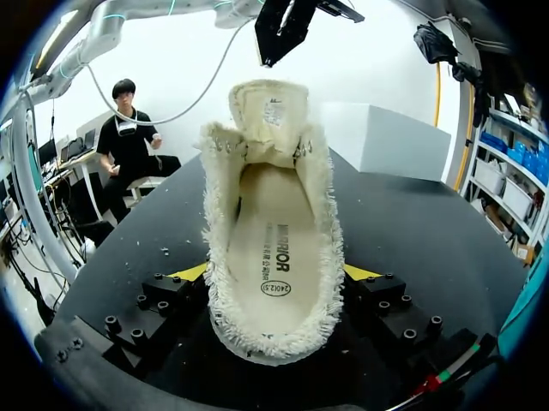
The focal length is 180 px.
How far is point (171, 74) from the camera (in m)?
1.117
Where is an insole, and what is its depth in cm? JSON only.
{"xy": [273, 246], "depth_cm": 12.5}
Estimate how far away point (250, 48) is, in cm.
109.5
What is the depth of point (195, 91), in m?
1.255
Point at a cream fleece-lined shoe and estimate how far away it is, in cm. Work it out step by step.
Position in the image: (273, 276)
Endpoints: (209, 225), (336, 219)
Size in pixels = √((336 − 209)² + (225 − 219)²) = 127 px
Physical size ≈ 6.9 cm
Distance from the camera = focal length × physical size / size in pixels = 180 × 6.9 / 127 = 9.8 cm
